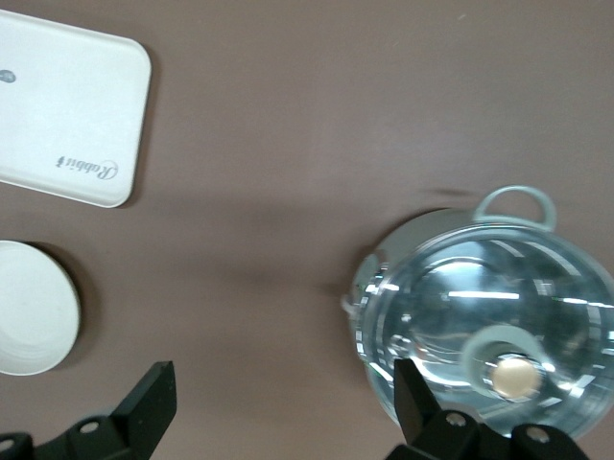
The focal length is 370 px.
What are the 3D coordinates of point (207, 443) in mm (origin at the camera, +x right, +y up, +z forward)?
(-152, -316, 549)

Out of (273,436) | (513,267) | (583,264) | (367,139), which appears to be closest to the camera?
(583,264)

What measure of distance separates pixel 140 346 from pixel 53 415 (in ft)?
0.63

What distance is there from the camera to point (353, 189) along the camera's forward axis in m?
0.47

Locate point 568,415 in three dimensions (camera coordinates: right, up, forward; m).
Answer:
(0.264, -0.188, 0.375)

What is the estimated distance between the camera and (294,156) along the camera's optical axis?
0.48 metres

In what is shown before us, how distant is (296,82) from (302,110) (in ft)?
0.11

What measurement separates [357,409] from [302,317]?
0.15 meters

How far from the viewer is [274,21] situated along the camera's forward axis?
17.87 inches

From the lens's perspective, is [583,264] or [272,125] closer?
[583,264]

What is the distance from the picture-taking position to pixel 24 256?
1.714ft

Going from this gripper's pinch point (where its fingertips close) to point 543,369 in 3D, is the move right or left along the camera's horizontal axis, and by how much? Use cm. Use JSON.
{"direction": "right", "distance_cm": 20.6}

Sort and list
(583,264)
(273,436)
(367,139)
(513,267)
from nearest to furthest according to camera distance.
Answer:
(583,264) < (513,267) < (367,139) < (273,436)

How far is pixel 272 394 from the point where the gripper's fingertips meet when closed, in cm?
40.5

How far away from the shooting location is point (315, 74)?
18.06 inches

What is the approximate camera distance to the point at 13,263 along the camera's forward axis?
528 mm

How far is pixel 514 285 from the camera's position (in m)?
0.43

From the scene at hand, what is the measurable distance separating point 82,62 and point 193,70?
149 millimetres

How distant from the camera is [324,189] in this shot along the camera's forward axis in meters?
0.48

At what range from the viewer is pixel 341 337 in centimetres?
50.6

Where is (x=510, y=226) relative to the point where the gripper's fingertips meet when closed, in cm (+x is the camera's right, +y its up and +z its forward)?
(19.9, 6.4, 18.1)

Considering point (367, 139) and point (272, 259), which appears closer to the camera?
point (367, 139)

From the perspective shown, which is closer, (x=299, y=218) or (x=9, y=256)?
(x=299, y=218)

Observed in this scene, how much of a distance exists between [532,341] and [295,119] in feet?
1.16

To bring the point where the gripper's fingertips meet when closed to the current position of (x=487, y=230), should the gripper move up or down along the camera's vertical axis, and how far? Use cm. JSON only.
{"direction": "up", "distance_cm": 6.1}

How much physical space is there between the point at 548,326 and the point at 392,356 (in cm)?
17.5

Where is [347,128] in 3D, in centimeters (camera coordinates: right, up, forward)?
(4.8, 12.9, 46.5)
